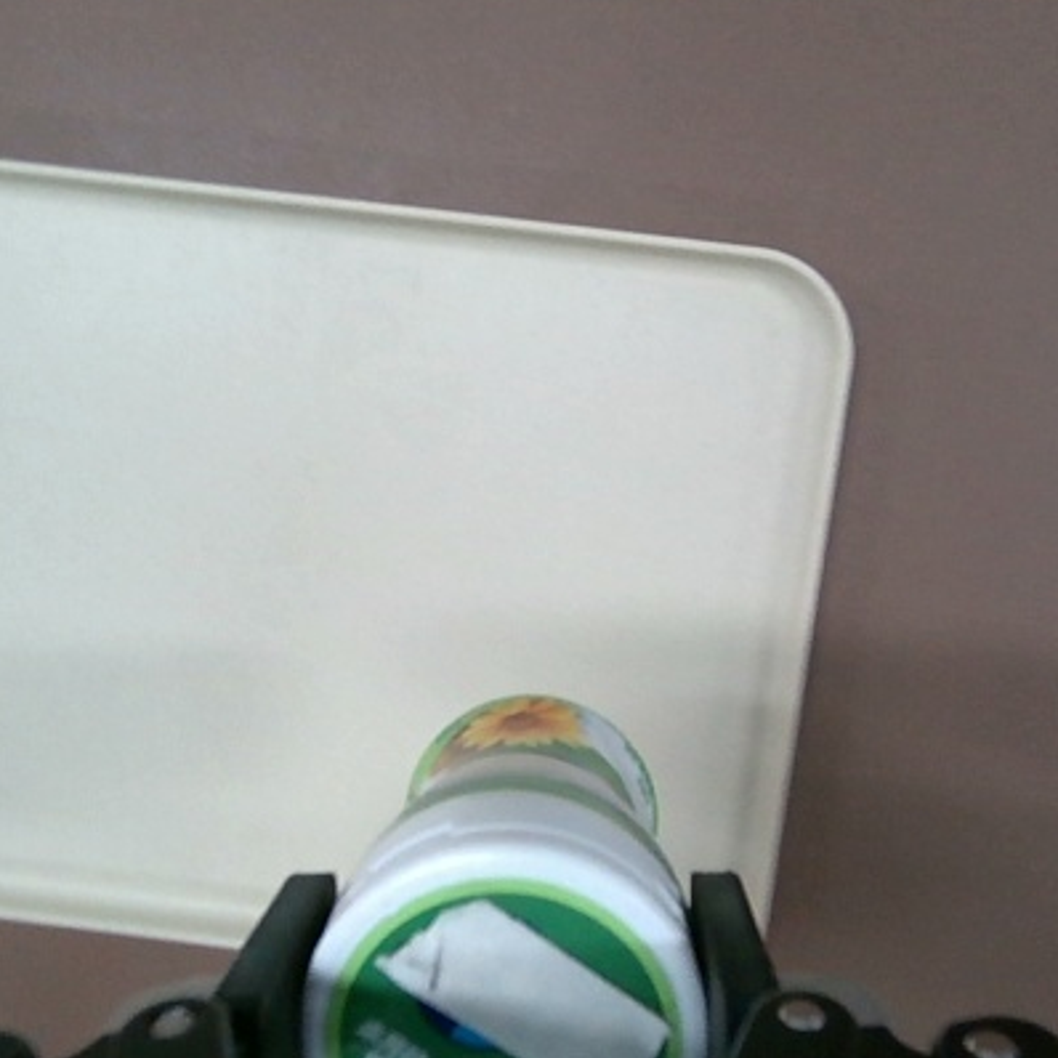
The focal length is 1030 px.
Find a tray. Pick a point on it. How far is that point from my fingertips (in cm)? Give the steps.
Where the fingertips would meet: at (517, 909), depth ≈ 15.5 cm
Tray: at (147, 495), depth ≈ 36.3 cm
Forward = object depth − fingertip depth = 36.3 − 15.5 = 20.8 cm
Right of the fingertips ≈ -14.5 cm
Down from the fingertips ≈ -7.5 cm
Distance = √(forward² + right² + down²) = √(20.8² + (-14.5)² + (-7.5)²) = 26.4 cm
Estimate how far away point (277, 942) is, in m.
0.12
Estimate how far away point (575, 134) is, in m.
0.34
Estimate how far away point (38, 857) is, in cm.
38.3
